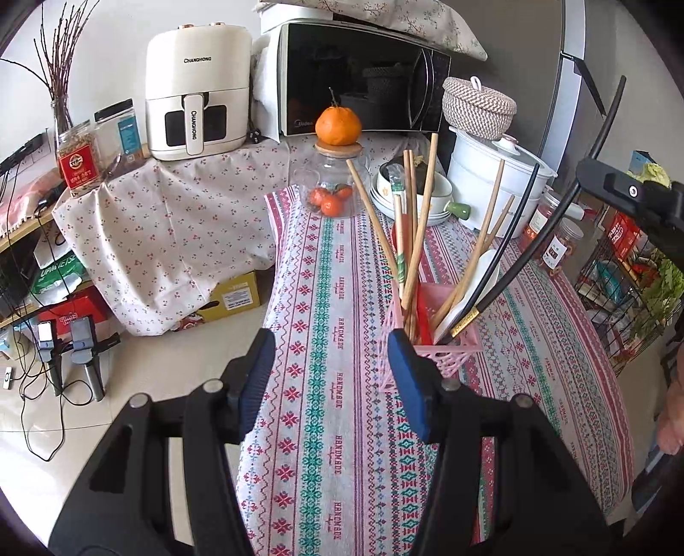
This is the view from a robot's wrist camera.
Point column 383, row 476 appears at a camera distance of 18.4 centimetres.
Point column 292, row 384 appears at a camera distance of 25.3 centimetres.
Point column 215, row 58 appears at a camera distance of 33.6 centimetres.
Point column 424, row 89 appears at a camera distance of 51.6 centimetres.
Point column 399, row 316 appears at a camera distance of 20.8 centimetres.
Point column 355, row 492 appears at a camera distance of 17.2 centimetres.
